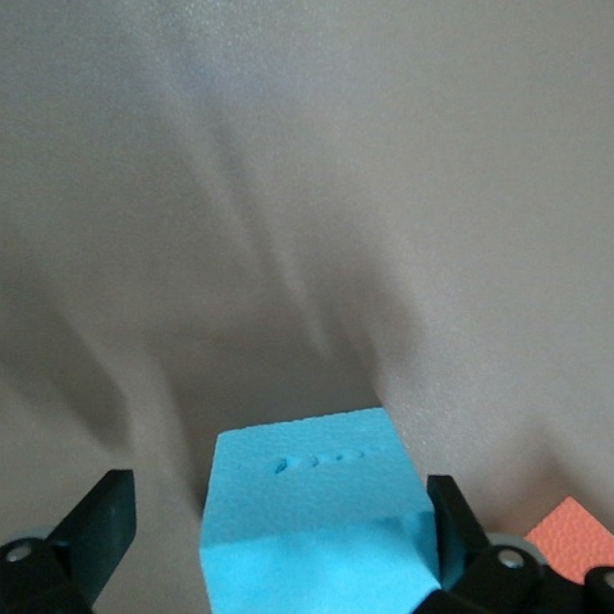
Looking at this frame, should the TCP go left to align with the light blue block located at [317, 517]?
no
